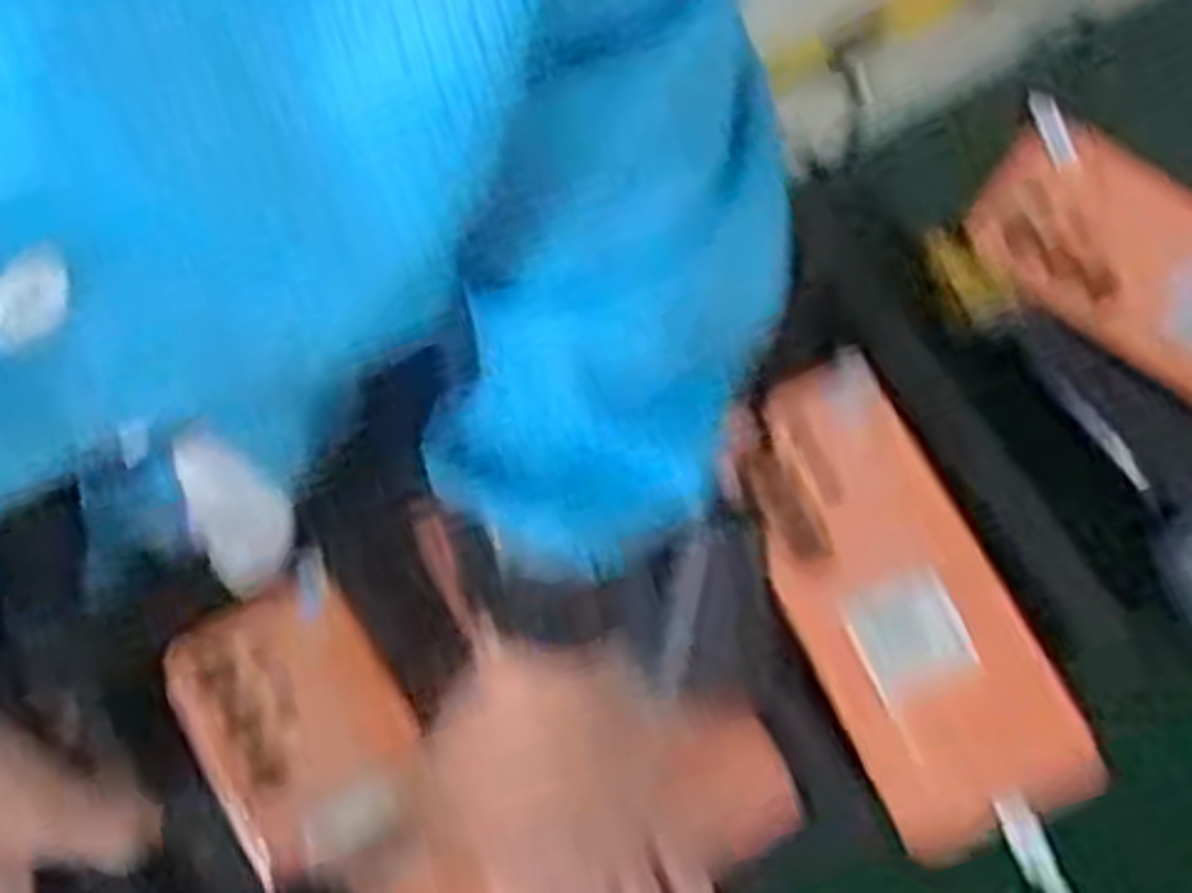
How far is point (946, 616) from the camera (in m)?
0.553
